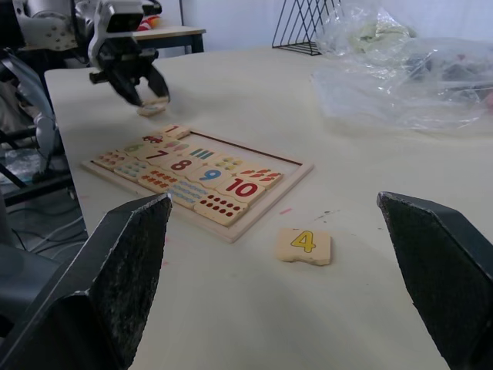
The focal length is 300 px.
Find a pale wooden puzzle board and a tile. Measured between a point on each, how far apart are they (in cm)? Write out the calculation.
Pale wooden puzzle board: at (295, 169), depth: about 28.7 cm
Tile: at (298, 244), depth: about 19.8 cm
Difference across the image: about 5.5 cm
Depth difference = 28.7 - 19.8 = 8.9 cm
Total distance = sqrt(difference across the image^2 + depth difference^2) = sqrt(5.5^2 + 8.9^2) = 10.5 cm
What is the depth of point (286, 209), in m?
0.24
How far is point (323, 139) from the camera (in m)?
0.34
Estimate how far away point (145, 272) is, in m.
0.08
